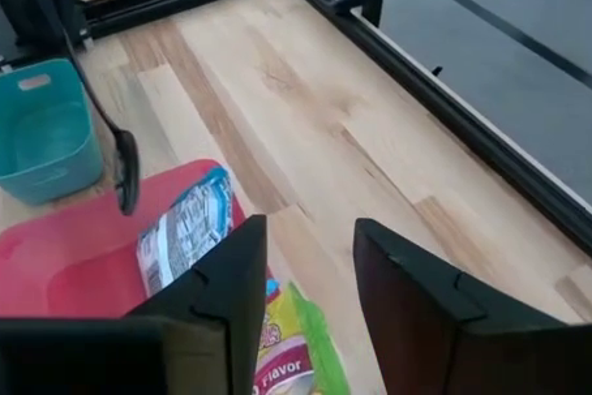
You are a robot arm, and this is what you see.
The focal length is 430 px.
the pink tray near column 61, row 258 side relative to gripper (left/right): left
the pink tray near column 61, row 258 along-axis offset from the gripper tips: 0.22 m
